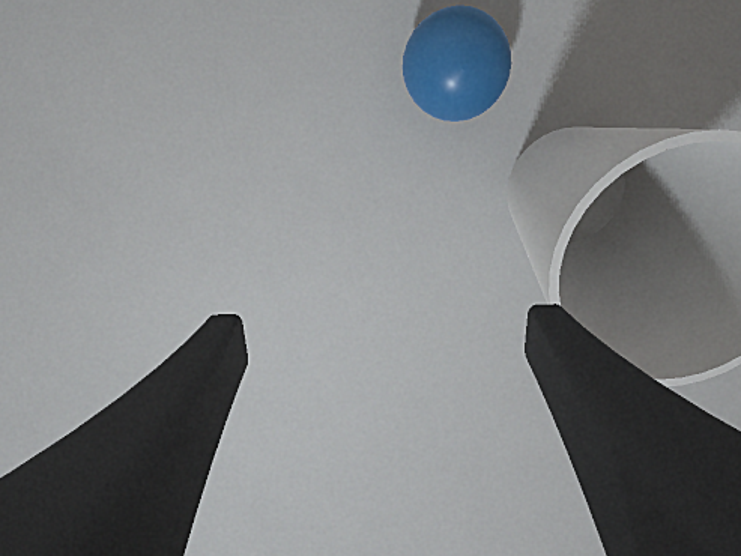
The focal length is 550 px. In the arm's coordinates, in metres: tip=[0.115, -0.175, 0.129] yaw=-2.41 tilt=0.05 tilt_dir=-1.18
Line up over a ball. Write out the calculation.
Ball: pixel (457, 63)
Spot straight below the gripper: (375, 186)
Offset right in the image ≈ 0.031 m
Offset up in the image ≈ 0.053 m
Image right, in the arm's axes = (cos(yaw), sin(yaw)) = (cos(-2.41), sin(-2.41)) = (-0.744, -0.668)
Image up, in the arm's axes = (-sin(yaw), cos(yaw)) = (0.668, -0.744)
Move = offset right × image right + offset up × image up = 0.031 × (-0.744, -0.668) + 0.053 × (0.668, -0.744) = (0.012, -0.060) m
New position = tip + move = (0.115, -0.175) + (0.012, -0.060) = (0.127, -0.235) m
Length of the move = √(0.012² + (-0.060)²) = 0.061 m
Lined up to begin with (within 0.02 m)? 0.061 ≥ 0.02, so no
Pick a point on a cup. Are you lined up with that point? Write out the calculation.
Cup: pixel (671, 241)
Spot straight below the gripper: (375, 186)
Offset right in the image ≈ 0.119 m
Offset up in the image ≈ -0.018 m
Image right, in the arm's axes = (cos(yaw), sin(yaw)) = (cos(-2.41), sin(-2.41)) = (-0.744, -0.668)
Image up, in the arm's axes = (-sin(yaw), cos(yaw)) = (0.668, -0.744)
Move = offset right × image right + offset up × image up = 0.119 × (-0.744, -0.668) + (-0.018) × (0.668, -0.744) = (-0.101, -0.066) m
New position = tip + move = (0.115, -0.175) + (-0.101, -0.066) = (0.014, -0.241) m
Length of the move = √((-0.101)² + (-0.066)²) = 0.121 m
Lined up (within 0.02 m)? 0.121 ≥ 0.02, so no
